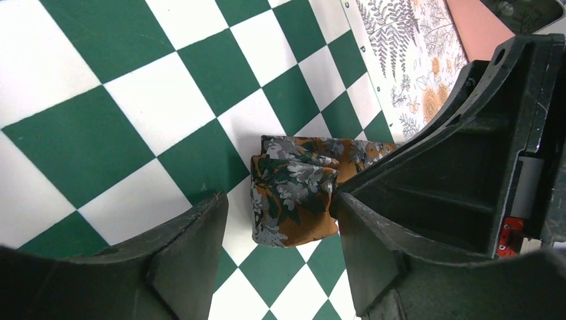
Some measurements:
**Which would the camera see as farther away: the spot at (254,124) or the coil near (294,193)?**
The spot at (254,124).

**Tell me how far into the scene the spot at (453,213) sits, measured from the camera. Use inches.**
6 in.

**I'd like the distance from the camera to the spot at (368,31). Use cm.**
25 cm.

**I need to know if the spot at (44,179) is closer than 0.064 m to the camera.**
No.

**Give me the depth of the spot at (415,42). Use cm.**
31 cm.

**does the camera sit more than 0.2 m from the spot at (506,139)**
No.

